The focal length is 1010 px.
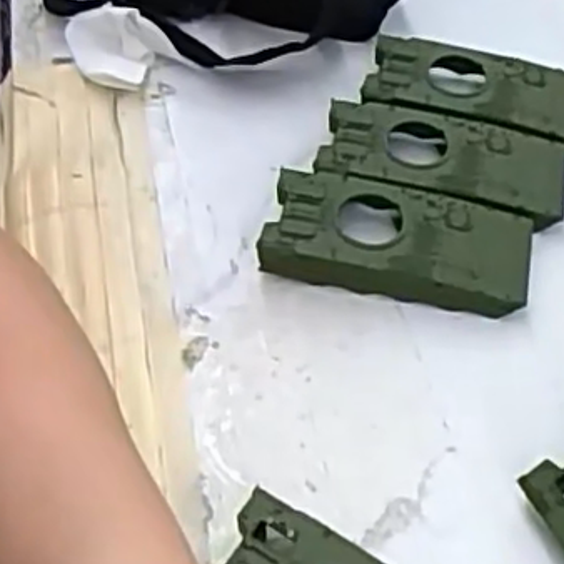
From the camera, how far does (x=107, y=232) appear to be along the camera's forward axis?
41.3 centimetres

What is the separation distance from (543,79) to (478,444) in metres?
0.184

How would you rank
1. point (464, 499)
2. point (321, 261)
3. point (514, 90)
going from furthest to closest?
point (514, 90) → point (321, 261) → point (464, 499)

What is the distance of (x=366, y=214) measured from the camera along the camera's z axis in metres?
0.424

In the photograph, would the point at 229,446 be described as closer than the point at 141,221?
Yes

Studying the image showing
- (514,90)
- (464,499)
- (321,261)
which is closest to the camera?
(464,499)

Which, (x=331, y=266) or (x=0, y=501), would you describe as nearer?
(x=0, y=501)

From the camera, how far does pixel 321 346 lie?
0.385 meters

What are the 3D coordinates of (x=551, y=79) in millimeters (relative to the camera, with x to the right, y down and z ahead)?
(125, -94, 456)

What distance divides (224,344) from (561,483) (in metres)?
0.132

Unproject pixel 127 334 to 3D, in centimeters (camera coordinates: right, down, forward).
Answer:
(-5.8, 1.9, 38.8)

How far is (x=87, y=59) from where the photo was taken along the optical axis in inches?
19.06

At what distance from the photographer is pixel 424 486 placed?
35.1 cm

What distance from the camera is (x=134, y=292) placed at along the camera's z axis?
39.9cm

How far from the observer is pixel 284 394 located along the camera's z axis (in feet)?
1.226

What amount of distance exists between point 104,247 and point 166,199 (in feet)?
0.128

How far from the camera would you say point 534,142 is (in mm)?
431

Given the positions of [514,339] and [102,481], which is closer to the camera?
[102,481]

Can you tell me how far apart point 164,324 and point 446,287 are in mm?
109

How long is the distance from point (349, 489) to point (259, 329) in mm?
73

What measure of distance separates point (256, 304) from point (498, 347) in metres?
0.095

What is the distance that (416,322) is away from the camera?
39.6 cm

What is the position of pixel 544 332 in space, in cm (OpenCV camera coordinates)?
(10.2, 2.0, 39.2)
